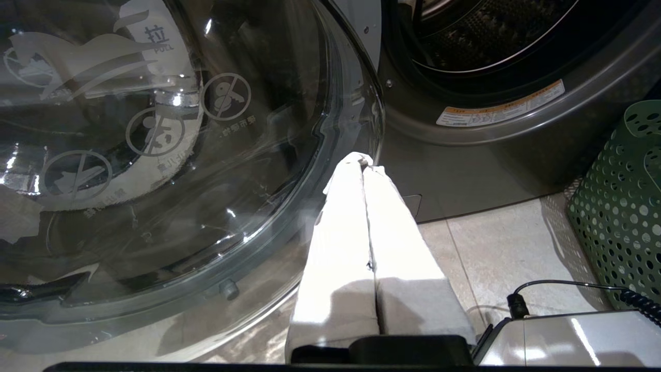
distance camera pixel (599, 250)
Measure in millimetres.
745 millimetres
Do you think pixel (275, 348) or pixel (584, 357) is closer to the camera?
Pixel (584, 357)
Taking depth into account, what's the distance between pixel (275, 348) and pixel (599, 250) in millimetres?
759 millimetres
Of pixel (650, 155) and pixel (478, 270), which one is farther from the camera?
Pixel (478, 270)
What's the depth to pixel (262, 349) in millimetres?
759 millimetres
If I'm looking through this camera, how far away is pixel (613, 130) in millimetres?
701 millimetres
